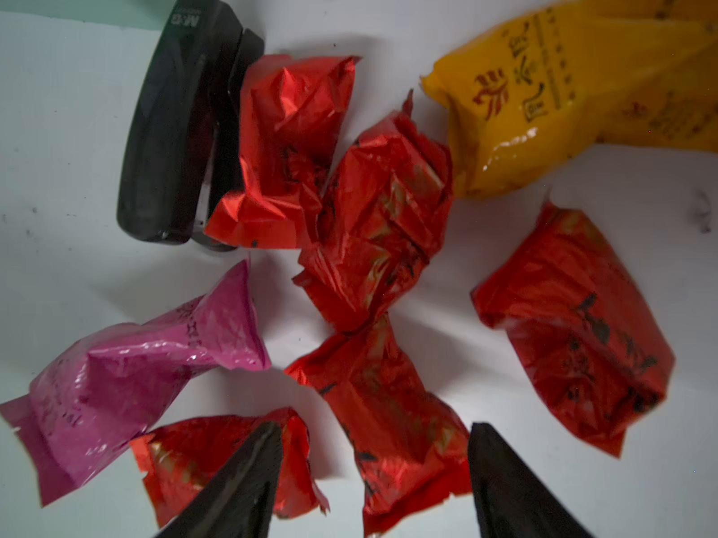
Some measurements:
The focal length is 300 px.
distance between the spot at pixel <472, 29> and the red bag at <396, 410>:
15.4 centimetres
real distance the spot at pixel <327, 475> to the spot at pixel <50, 47>:
28.0 centimetres
farther target (the red bag at <396, 410>, the spot at pixel <50, 47>):
the spot at pixel <50, 47>
